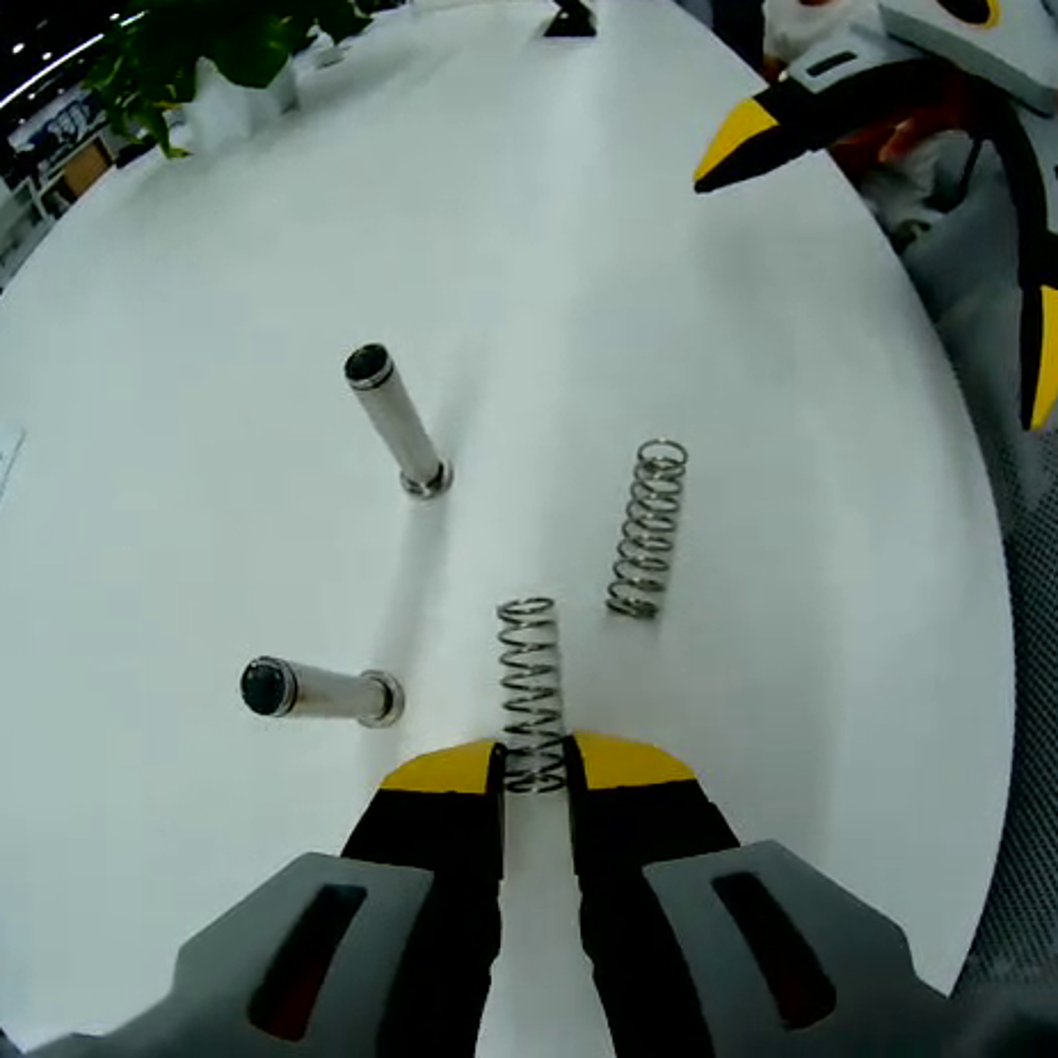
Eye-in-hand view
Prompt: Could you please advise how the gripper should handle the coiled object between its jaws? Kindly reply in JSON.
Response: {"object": "coiled metal spring", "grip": "light and steady, across the sides of the coils", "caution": "avoid squeezing hard, as the coils could bend or slip out"}

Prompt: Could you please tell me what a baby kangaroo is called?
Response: A baby kangaroo is called a joey.

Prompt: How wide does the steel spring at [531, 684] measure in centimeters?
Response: 1.7 cm

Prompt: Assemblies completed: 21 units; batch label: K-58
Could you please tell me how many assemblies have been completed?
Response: 21 units.

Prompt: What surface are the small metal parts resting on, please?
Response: A white tabletop with a curved edge.

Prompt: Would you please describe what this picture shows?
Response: A gripper with yellow-tipped jaws holds a metal spring, with another spring and two metal pins with dark ends nearby, while a second gripper is visible at the upper right.

